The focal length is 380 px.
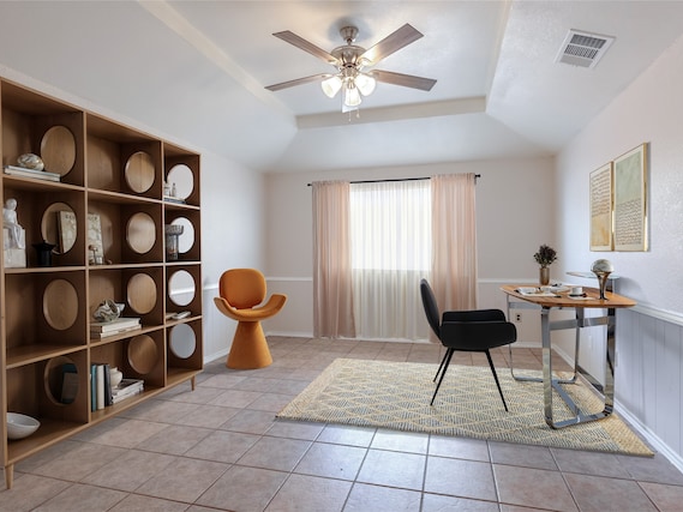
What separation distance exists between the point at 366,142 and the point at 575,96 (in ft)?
6.99

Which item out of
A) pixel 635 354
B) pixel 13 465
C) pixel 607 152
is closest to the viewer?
pixel 13 465

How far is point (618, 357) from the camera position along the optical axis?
8.62 ft

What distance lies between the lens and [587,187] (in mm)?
3265

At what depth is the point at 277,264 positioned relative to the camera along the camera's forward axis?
5.32 meters

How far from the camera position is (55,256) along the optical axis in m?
2.33

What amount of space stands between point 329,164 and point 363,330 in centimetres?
220

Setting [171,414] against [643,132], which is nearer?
[643,132]

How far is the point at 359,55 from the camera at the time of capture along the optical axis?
7.99ft

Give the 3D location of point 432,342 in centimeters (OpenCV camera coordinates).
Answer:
(113, 106, 465)

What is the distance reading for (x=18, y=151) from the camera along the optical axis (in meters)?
2.24

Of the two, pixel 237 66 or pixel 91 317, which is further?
pixel 237 66

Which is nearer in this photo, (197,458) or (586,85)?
(197,458)

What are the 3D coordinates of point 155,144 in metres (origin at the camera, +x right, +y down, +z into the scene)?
(-1.39, -0.84, 2.88)

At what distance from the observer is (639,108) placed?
235 centimetres

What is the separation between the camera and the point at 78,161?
226 cm

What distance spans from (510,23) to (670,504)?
2625 mm

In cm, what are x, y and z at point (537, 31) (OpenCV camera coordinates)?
(120, -137, 229)

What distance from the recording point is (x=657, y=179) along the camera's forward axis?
7.04 feet

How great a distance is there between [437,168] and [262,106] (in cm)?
224

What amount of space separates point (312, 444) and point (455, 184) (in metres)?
3.42

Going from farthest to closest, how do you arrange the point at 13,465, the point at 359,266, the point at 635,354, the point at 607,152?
1. the point at 359,266
2. the point at 607,152
3. the point at 635,354
4. the point at 13,465

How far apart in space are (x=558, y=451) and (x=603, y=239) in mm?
1665
